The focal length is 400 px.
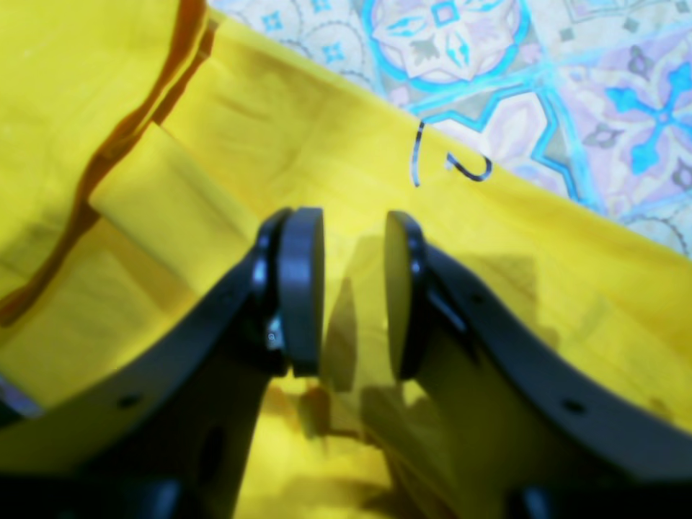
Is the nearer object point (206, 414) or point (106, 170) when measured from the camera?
point (206, 414)

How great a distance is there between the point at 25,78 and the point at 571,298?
0.927 feet

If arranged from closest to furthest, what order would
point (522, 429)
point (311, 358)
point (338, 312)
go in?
point (522, 429), point (311, 358), point (338, 312)

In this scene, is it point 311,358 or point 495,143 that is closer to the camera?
point 311,358

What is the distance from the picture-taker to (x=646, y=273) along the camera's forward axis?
0.180 meters

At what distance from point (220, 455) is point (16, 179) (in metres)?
0.192

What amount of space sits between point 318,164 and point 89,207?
0.372 feet

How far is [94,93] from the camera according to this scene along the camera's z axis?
189 millimetres

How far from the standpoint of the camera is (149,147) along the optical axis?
0.190 m

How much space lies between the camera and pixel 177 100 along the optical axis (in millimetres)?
202

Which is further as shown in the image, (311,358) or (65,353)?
(65,353)

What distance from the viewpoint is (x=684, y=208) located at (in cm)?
18.9

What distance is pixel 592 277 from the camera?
18.2cm

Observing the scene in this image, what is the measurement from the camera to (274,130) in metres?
0.198

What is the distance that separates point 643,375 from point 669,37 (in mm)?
170

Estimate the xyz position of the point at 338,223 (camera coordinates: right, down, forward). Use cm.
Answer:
(-0.4, -1.8, 19.3)

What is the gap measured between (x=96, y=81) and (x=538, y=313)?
0.779ft

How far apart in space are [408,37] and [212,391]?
200mm

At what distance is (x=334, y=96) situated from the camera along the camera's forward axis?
199mm

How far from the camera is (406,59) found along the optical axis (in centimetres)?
20.2

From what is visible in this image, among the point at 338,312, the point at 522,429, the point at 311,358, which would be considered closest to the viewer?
the point at 522,429

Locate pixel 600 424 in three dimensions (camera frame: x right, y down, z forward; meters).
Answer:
(0.034, 0.022, 0.052)

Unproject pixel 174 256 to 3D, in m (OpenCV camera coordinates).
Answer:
(-0.077, -0.002, 0.178)
